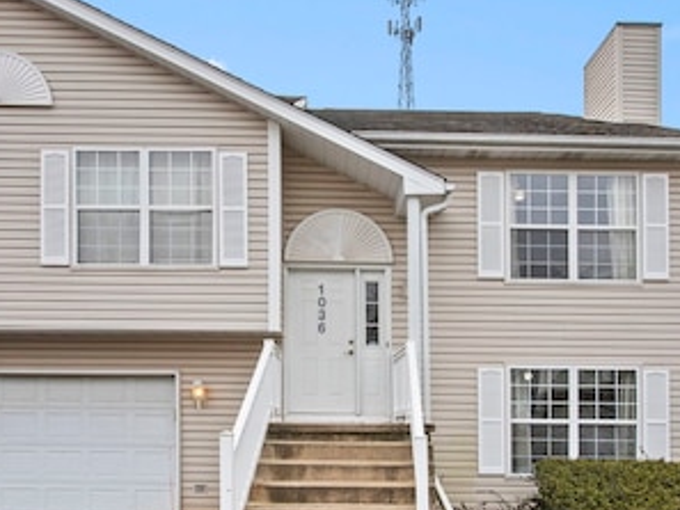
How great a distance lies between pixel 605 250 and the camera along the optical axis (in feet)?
36.7

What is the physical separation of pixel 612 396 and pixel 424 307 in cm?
302

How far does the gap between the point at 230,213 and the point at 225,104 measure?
1.36 metres

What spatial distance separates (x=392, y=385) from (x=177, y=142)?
4112 millimetres

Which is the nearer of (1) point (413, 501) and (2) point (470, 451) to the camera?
(1) point (413, 501)

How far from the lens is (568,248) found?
11119mm

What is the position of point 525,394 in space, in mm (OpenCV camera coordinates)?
(2510, 1897, 10955)

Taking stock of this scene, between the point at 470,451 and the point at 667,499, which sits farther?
the point at 470,451

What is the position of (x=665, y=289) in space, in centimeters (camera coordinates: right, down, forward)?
(442, 48, 1109)

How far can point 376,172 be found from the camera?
10.3m

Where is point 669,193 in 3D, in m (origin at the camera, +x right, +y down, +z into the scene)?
(4.49, -0.83, 11.18)

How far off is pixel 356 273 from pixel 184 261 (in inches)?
92.8

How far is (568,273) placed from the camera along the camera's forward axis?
36.5 ft

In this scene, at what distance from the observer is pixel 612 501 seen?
29.9 feet

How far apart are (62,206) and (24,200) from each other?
1.59 feet

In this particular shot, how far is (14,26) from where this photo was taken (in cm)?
1006

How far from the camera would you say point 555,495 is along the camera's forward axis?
31.3 ft

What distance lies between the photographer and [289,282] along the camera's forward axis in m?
10.9

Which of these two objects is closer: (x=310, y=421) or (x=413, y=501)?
(x=413, y=501)

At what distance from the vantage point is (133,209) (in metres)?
9.97

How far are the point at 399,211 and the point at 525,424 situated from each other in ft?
10.9
